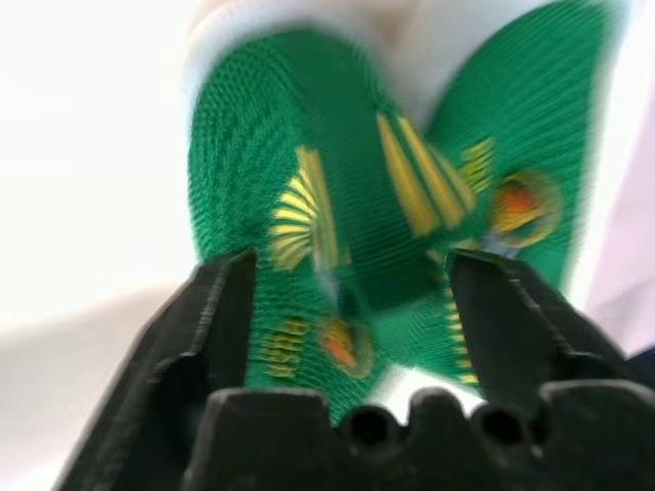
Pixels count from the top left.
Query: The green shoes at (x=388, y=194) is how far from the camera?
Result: About 0.105 meters from the camera.
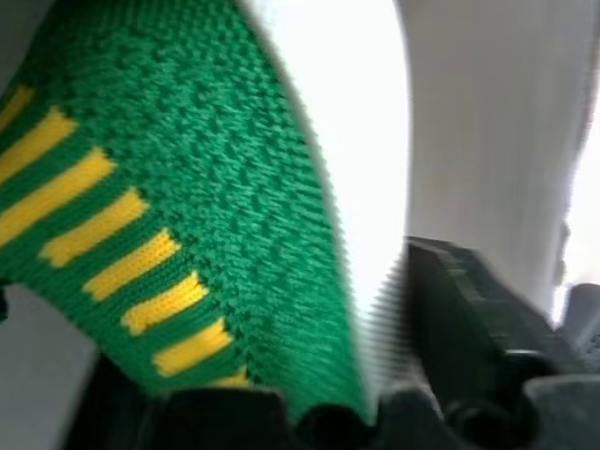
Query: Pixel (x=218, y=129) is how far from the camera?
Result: About 0.062 meters from the camera.
